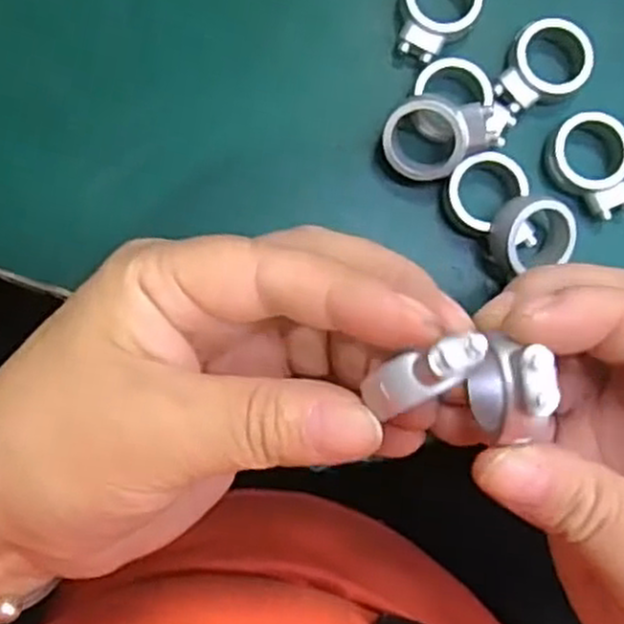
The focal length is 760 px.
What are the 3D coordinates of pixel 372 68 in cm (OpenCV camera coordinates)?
(2.0, -8.1, 24.9)

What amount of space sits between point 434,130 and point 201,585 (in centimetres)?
18.6

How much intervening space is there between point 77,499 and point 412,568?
202 millimetres

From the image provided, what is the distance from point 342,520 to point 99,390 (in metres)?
0.203

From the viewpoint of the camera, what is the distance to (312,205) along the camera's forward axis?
24.8cm

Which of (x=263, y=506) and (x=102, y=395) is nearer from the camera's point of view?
(x=102, y=395)

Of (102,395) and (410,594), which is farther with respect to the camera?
(410,594)

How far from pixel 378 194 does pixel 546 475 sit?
0.108m

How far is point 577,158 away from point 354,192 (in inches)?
2.91

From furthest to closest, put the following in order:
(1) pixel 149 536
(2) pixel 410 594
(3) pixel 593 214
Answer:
1. (2) pixel 410 594
2. (3) pixel 593 214
3. (1) pixel 149 536

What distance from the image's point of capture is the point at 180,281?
18.0 centimetres

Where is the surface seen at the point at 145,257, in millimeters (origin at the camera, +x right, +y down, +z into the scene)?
(-40, -13, 185)

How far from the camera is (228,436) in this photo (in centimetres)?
17.4

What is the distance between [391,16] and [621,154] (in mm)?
88

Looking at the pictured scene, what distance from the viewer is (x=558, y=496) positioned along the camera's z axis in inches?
7.01

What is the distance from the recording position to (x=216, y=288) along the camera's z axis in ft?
0.582

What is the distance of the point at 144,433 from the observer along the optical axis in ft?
0.556

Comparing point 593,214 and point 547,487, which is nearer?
point 547,487

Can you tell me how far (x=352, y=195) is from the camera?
9.77 inches

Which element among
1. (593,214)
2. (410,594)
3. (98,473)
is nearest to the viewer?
(98,473)

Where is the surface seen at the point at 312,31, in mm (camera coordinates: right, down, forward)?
(0, -94, 250)

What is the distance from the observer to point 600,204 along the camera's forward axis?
24.1 cm

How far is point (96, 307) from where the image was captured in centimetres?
18.1
